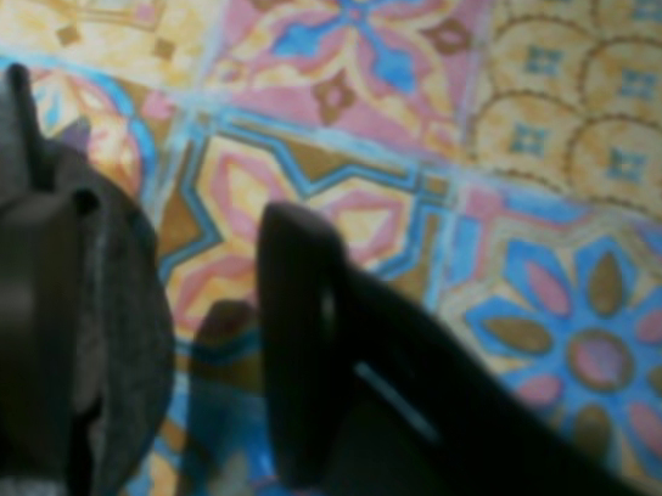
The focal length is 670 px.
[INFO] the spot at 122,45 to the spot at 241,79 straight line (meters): 0.042
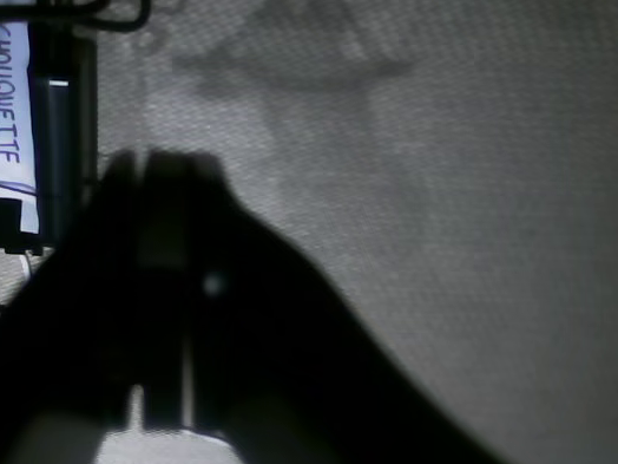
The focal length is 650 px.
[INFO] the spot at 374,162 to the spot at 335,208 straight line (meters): 0.063
